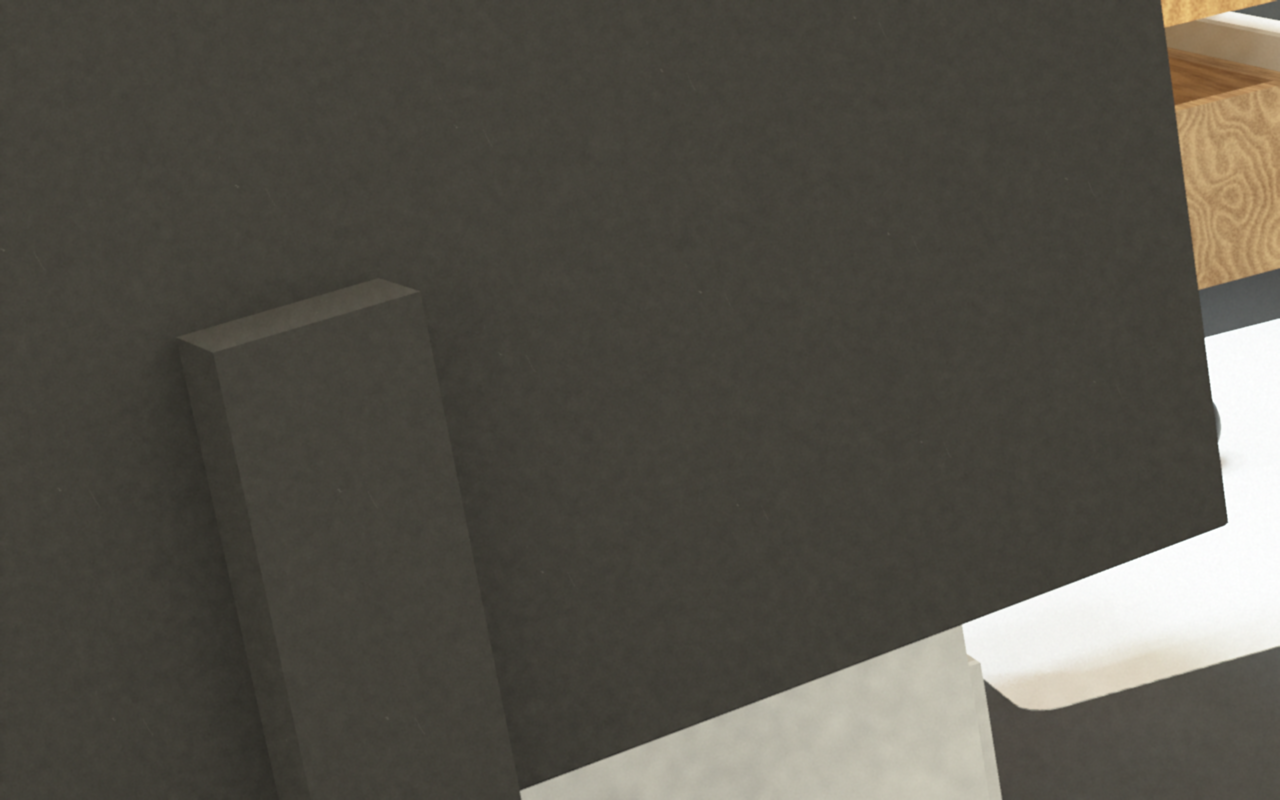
[request] Which one is more in the foreground, the surface at (324, 589) or the surface at (1170, 528)?
[reply] The surface at (324, 589).
[request] Is it the case that the surface at (1041, 797) lies farther from the camera than the surface at (845, 549)?
[reply] Yes.
[request] The surface at (473, 229) — depth?
[reply] About 0.809 meters.
[request] How far does the surface at (844, 438) lie from the point of view of this shot?
[reply] About 0.873 meters.
[request] camera to the surface at (841, 737) distance pls
[reply] About 0.982 meters.
[request] what is distance between the surface at (1041, 797) and the surface at (844, 438)
[reply] About 0.280 meters.
